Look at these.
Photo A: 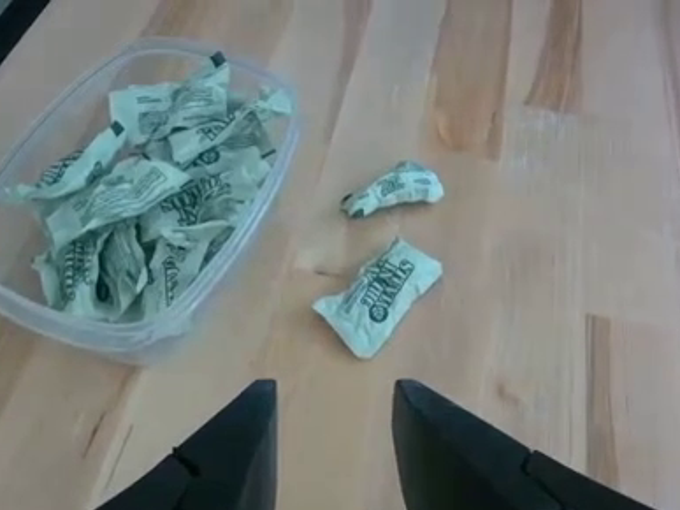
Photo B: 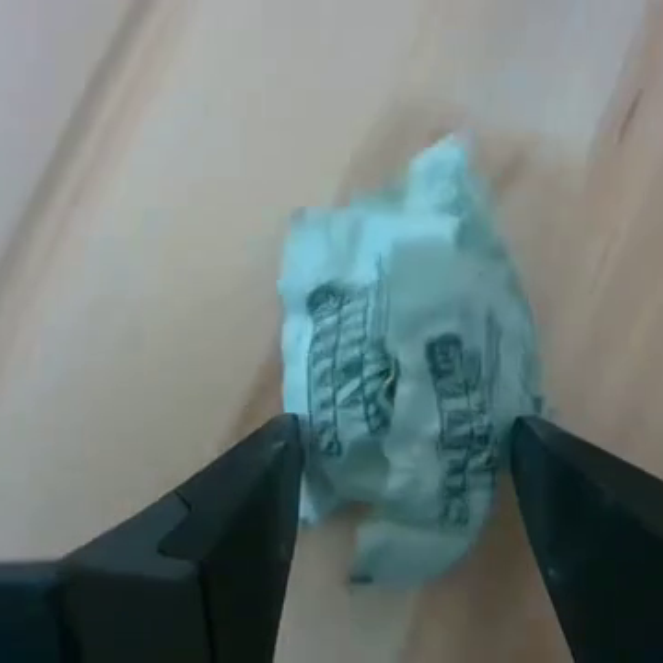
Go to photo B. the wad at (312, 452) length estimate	6.9 cm
